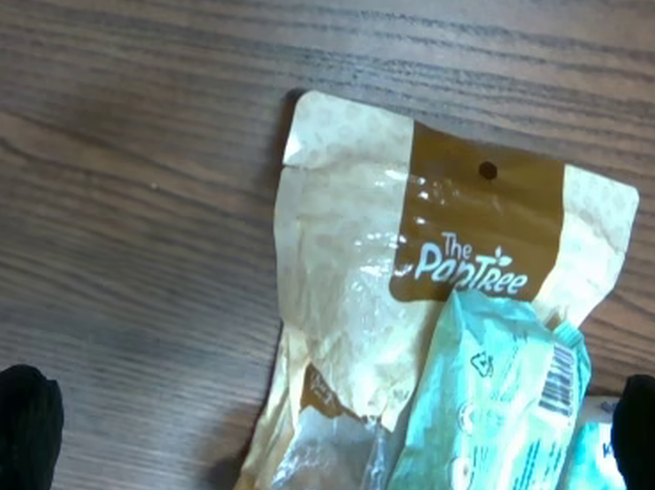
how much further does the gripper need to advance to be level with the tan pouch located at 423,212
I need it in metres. Around 0.107 m forward.
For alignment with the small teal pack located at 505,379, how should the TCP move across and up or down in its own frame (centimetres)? Go 6.1 cm right and 7.3 cm down.
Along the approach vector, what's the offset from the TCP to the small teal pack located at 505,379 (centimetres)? 8.1 cm ahead.
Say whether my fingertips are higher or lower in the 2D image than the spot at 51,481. In the 2D image, the fingertips appear higher than the spot at 51,481.
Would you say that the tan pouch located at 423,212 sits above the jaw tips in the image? Yes.
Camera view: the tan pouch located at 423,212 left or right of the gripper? That's right.
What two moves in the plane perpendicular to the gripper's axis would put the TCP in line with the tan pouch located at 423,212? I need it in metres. Shift 0.032 m right and 0.021 m down.
